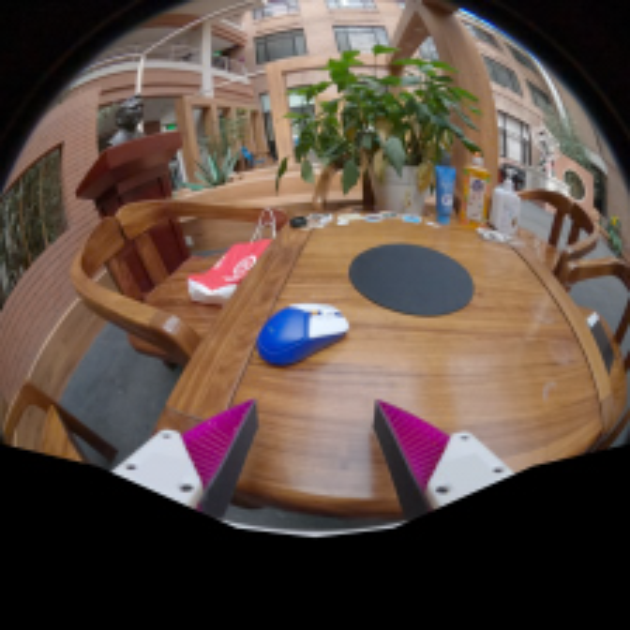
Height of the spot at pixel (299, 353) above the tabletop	0.015 m
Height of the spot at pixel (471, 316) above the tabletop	0.000 m
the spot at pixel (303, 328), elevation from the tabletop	0.032 m
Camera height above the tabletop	0.213 m
